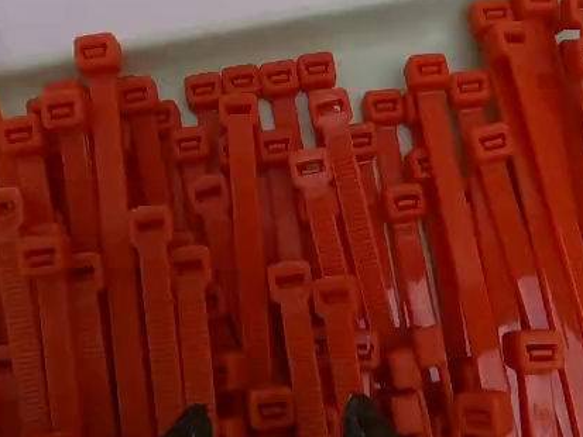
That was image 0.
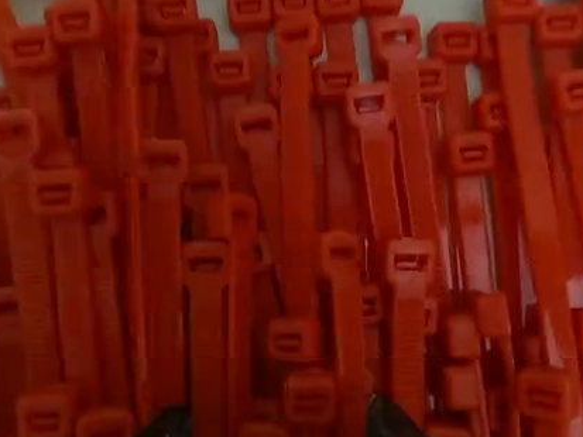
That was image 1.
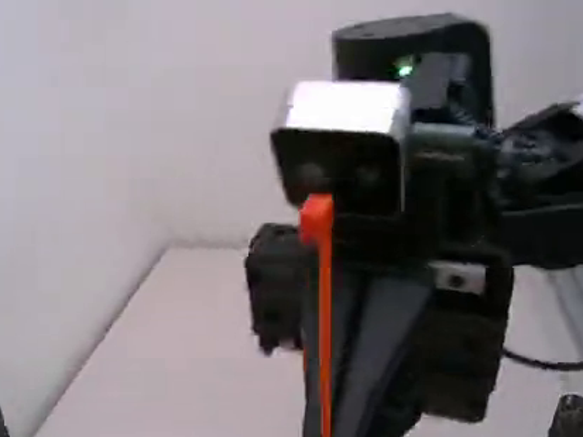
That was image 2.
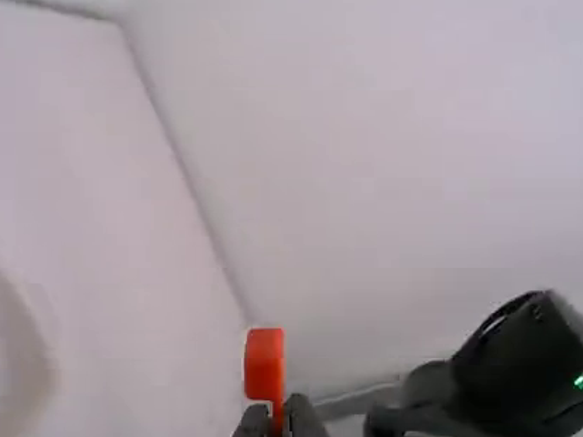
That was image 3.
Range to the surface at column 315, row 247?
About 0.97 m.
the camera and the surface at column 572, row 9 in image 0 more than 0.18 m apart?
No.
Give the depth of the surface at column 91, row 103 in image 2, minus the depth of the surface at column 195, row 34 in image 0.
0.69 m.
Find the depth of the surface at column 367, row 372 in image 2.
About 0.17 m.
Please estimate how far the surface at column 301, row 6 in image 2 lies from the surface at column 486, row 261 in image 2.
About 0.72 m.
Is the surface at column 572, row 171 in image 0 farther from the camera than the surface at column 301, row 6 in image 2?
No.
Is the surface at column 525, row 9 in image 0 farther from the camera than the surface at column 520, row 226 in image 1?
Yes.
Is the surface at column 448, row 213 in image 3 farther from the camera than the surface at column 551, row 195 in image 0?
Yes.
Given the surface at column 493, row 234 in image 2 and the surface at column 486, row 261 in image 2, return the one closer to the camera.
The surface at column 486, row 261 in image 2.
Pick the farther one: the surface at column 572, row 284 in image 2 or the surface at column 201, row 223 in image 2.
The surface at column 201, row 223 in image 2.
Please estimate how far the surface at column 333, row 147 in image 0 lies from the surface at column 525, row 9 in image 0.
About 0.06 m.
